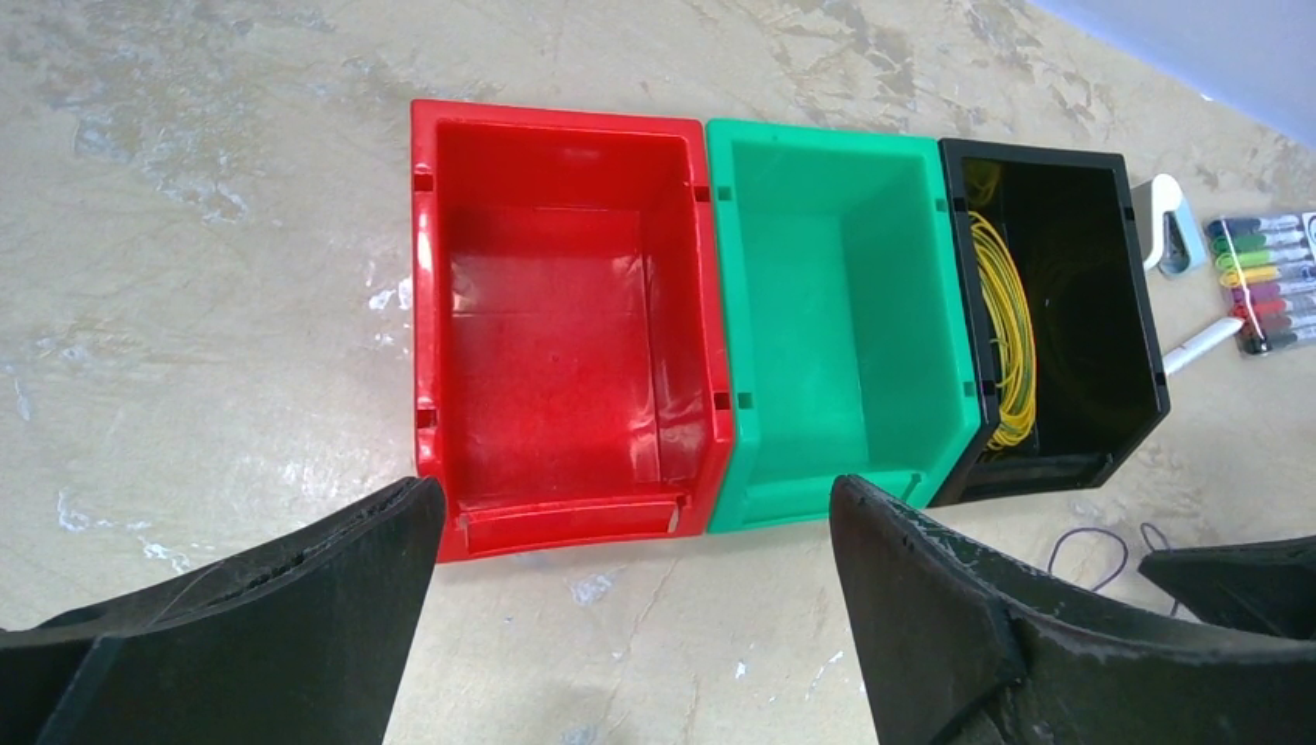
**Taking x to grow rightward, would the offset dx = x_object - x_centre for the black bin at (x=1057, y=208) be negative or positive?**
Positive

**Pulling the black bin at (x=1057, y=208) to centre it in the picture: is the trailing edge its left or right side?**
Right

